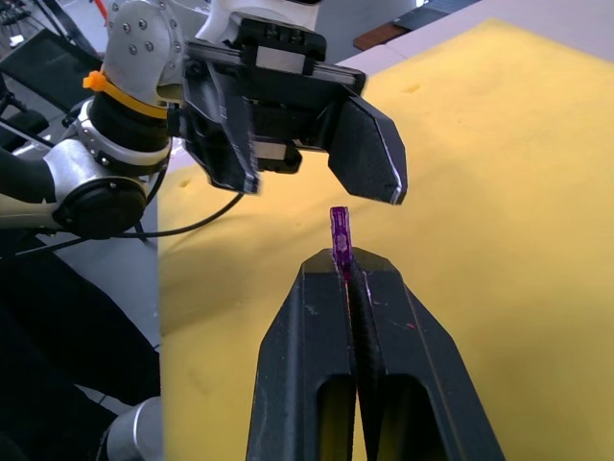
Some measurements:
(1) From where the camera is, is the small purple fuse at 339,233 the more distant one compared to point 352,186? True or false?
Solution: False
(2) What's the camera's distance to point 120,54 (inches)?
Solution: It's about 9 inches away.
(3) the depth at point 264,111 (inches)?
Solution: Maybe 6 inches.
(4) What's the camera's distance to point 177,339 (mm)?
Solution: 316 millimetres or so.
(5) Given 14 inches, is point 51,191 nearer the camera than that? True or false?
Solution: True
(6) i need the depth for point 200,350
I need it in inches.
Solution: I'd estimate 12 inches.
